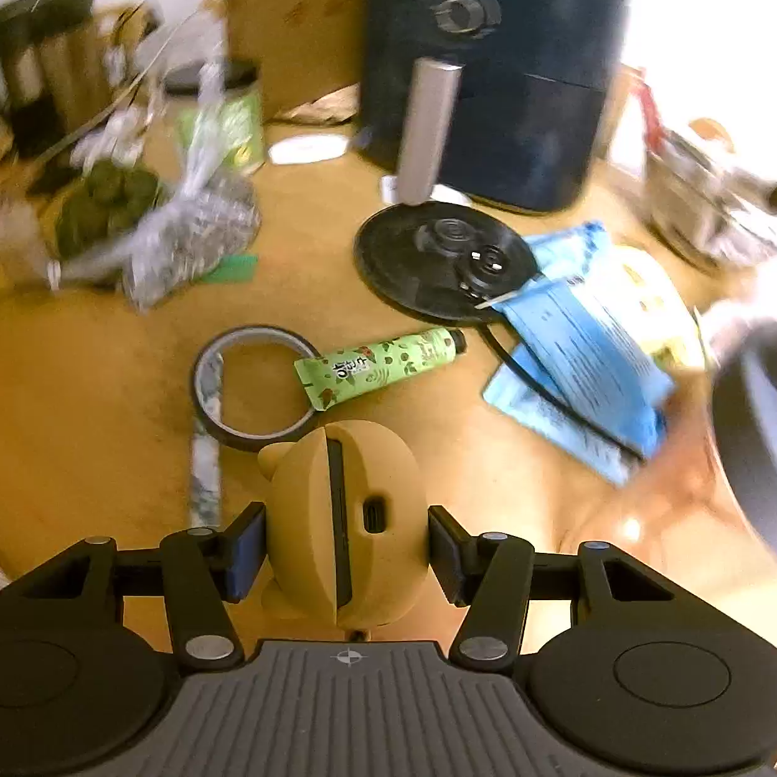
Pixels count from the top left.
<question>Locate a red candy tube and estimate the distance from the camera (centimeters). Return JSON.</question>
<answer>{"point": null, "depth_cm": null}</answer>
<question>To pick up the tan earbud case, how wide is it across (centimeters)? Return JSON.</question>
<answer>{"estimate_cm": 4.1}</answer>
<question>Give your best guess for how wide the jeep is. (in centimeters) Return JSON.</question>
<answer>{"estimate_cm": null}</answer>
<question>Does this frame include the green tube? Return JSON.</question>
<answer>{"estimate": true}</answer>
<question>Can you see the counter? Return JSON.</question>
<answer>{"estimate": true}</answer>
